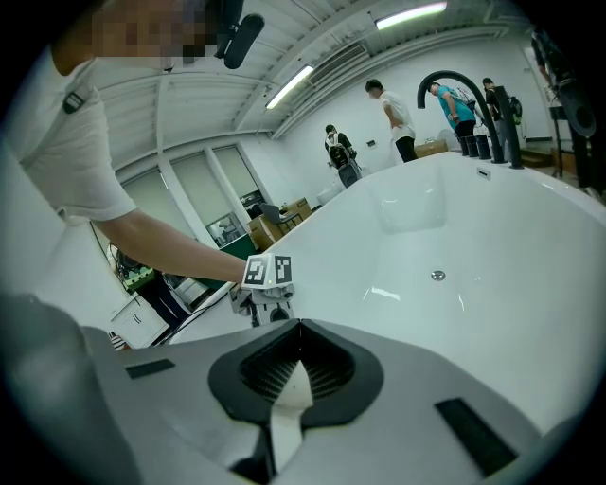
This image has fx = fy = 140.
**Question:** How far into the scene is point 273,203, counting from the camera?
**Answer:** 10.9 feet.

**Question:** In this image, which is closer: point 368,169 or point 330,293?
**Answer:** Point 330,293.

**Question:** What depth does the camera see point 198,269 at?
**Answer:** 0.9 feet.

**Question:** Compute the norm of the vector from point 273,203 to point 330,293.
**Answer:** 10.4 feet.

**Question:** Looking at this photo, what's the depth of point 321,130?
**Answer:** 9.8 feet.

**Question:** Please report the distance between the lens and point 283,168.
**Answer:** 11.9 feet.

**Question:** How far is point 325,228 located from point 368,169?
**Answer:** 10.3 feet.

**Question:** Depth estimate for point 325,228, please.
**Answer:** 2.0 feet.

